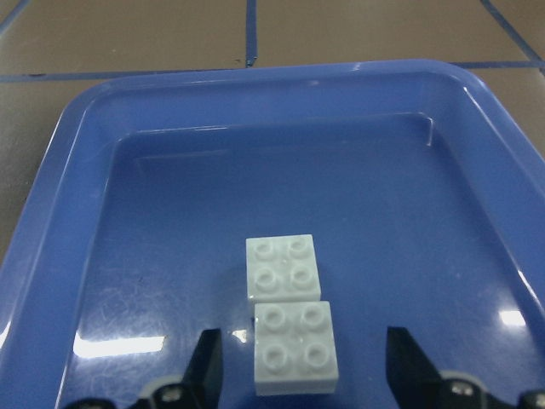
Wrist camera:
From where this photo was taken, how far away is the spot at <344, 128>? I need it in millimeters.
273 mm
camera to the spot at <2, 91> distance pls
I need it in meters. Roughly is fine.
0.31 m
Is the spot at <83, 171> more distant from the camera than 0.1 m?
yes
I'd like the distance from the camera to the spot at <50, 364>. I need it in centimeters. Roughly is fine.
17 cm
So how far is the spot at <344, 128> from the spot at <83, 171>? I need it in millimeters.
169 mm
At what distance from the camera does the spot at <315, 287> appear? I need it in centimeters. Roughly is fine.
18 cm
